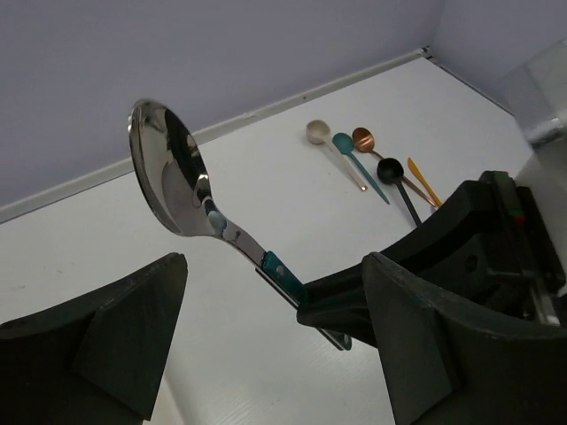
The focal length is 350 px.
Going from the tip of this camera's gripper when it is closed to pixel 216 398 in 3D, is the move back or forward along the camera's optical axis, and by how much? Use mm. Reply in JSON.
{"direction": "forward", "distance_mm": 271}

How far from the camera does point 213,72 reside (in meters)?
0.618

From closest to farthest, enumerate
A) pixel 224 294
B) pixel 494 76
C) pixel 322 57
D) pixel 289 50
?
pixel 224 294 < pixel 289 50 < pixel 322 57 < pixel 494 76

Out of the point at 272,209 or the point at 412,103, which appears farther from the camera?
the point at 412,103

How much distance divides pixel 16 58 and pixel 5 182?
0.217 metres

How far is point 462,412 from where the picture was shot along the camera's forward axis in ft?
0.223

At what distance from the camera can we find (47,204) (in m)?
0.587

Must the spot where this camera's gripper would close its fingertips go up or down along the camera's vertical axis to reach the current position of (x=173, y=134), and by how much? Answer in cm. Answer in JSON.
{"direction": "up", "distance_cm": 5.0}

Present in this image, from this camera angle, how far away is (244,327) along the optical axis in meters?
0.472

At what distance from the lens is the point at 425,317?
7.9 cm

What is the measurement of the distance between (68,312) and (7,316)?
0.519m

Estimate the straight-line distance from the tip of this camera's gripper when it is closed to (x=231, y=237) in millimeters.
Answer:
27

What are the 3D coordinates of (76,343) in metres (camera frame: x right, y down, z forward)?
(-0.044, 0.026, 0.072)

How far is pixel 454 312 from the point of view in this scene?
0.255 ft

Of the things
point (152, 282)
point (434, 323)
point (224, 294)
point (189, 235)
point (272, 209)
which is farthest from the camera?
point (272, 209)

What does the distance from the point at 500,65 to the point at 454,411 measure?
0.935 meters

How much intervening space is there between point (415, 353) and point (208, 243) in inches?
19.03

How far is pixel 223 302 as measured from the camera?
49.1cm

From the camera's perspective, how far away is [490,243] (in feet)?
0.446

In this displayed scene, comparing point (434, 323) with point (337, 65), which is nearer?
point (434, 323)

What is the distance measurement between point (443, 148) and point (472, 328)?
0.704 m

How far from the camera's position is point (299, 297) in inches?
7.94

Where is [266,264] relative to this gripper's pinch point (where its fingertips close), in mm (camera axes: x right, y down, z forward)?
(-4, 8, 32)

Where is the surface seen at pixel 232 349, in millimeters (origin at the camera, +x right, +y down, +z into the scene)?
(-70, 174, 455)

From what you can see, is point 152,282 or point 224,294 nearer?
point 152,282

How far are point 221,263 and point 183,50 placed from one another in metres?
0.349

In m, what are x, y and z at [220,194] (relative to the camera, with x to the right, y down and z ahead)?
(-0.114, -0.040, 0.601)
